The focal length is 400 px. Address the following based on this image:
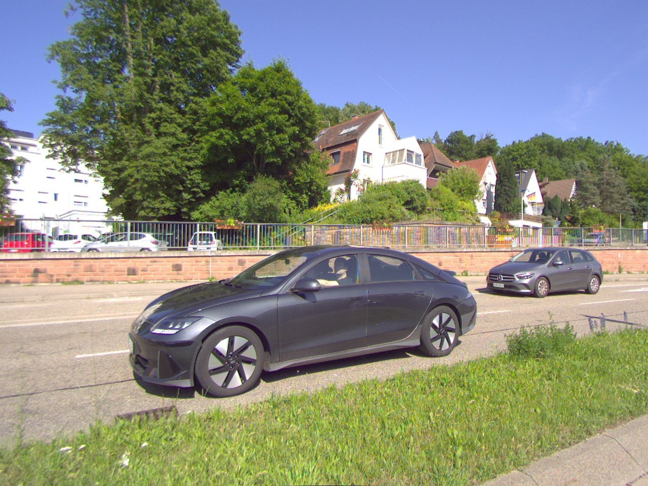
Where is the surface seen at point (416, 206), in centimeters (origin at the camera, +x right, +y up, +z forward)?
(628, 236, 2678)

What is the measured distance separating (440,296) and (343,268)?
4.56 feet

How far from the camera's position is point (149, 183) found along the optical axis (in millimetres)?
26570

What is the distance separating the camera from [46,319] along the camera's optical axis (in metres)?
7.85

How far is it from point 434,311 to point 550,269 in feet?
29.9

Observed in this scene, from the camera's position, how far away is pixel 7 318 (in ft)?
24.9

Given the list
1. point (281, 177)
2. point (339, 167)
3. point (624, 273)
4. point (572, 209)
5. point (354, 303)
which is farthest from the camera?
point (572, 209)

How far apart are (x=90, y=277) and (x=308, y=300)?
37.8 feet

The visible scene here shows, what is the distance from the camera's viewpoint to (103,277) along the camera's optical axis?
44.0ft

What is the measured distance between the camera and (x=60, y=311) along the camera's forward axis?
8425 millimetres

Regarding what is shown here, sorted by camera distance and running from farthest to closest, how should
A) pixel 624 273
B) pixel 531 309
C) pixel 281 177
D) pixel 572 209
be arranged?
pixel 572 209 → pixel 281 177 → pixel 624 273 → pixel 531 309

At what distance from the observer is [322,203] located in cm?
3015

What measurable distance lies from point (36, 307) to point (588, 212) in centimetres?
7177

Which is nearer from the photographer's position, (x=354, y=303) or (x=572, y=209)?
(x=354, y=303)

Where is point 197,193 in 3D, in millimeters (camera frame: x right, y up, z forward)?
(-9741, 3655, 30989)

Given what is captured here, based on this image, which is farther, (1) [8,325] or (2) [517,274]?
(2) [517,274]

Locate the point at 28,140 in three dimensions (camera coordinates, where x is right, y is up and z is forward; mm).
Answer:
(-35627, 11891, 49044)

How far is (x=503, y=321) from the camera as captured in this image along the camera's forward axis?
780 cm

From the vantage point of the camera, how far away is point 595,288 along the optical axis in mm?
13578

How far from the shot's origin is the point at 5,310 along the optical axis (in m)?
8.39

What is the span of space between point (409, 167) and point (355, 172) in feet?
31.6

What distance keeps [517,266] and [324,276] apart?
977 cm

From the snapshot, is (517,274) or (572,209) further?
(572,209)
